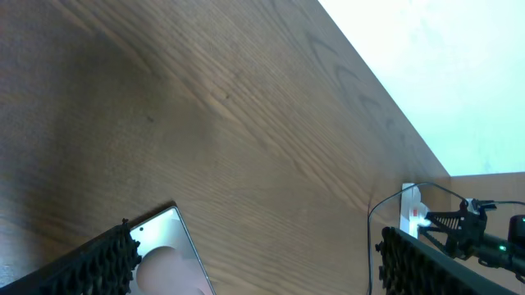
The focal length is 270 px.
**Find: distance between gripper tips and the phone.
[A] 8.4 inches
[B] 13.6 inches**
A

